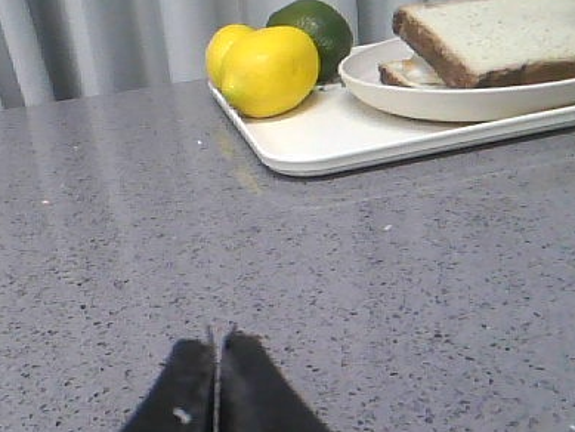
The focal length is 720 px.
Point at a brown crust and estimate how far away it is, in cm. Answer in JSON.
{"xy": [419, 37], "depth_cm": 47.9}
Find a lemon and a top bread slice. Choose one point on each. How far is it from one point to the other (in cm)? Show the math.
Lemon: pixel (271, 64), depth ≈ 50.7 cm
Top bread slice: pixel (529, 37), depth ≈ 46.4 cm
Difference across the image ≈ 16.1 cm
Depth difference = 50.7 - 46.4 = 4.3 cm
Total distance = √(difference across the image² + depth difference²) = √(16.1² + 4.3²) = 16.7 cm
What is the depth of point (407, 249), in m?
0.317
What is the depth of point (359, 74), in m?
0.559
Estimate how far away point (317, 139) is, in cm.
47.7
